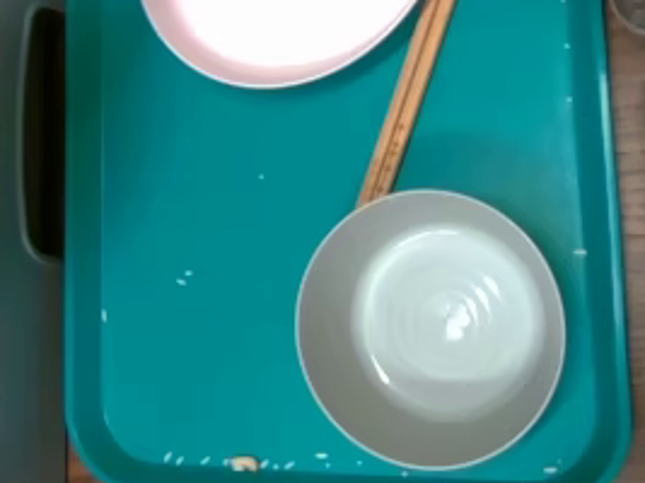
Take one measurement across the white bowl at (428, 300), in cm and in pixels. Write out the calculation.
Physical size ≈ 12.1 cm
Edges: (431, 191), (431, 467)
Apparent size = 467 - 191 = 276 px
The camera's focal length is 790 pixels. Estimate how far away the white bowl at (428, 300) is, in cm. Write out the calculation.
Depth = focal length × physical size / apparent size = 790 × 12.1 / 276 = 34.6 cm
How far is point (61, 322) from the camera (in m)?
0.46
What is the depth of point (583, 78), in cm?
37.0
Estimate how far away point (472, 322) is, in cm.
37.4
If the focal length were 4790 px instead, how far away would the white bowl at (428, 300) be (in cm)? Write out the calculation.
Depth = focal length × physical size / apparent size = 4790 × 12.1 / 276 = 210.0 cm
